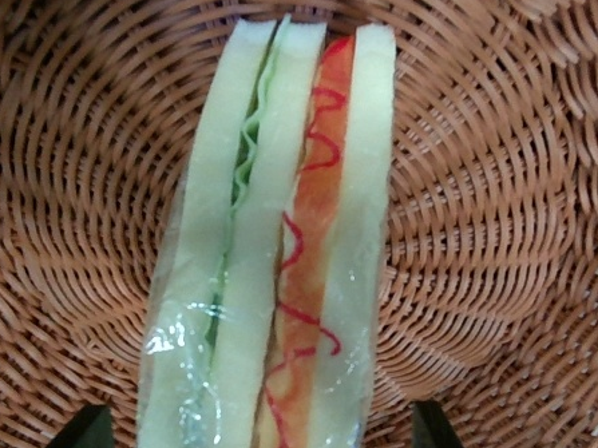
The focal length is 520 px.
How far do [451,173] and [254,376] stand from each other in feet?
0.339

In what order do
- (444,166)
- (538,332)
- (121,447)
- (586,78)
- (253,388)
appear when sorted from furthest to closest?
(121,447)
(538,332)
(444,166)
(586,78)
(253,388)

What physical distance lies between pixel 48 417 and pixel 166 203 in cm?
11.1

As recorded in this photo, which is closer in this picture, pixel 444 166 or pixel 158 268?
pixel 158 268

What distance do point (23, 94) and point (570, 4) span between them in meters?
0.169

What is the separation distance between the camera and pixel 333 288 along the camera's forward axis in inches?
4.91

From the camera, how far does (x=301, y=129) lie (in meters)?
0.136

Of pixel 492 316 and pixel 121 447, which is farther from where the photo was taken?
pixel 121 447

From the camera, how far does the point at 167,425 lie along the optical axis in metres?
0.117

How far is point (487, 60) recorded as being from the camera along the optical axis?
0.160 metres

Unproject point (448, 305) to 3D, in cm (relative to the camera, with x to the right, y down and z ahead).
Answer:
(6.1, 3.3, 20.8)

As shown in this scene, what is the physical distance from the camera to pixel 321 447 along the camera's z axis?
11.6cm

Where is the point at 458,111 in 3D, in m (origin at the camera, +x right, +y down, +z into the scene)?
(0.053, -0.037, 0.170)

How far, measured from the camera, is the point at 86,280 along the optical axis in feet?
0.699

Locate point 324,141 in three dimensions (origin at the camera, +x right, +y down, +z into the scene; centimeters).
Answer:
(0.7, -2.1, 13.5)

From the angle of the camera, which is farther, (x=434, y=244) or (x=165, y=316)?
(x=434, y=244)

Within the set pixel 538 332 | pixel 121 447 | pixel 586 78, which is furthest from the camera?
pixel 121 447

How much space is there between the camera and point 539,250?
0.630 ft

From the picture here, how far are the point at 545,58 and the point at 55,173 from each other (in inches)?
6.63

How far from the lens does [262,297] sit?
0.123m

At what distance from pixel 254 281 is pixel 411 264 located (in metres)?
0.092

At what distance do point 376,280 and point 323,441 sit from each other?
1.60 inches

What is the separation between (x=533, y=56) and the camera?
0.524ft
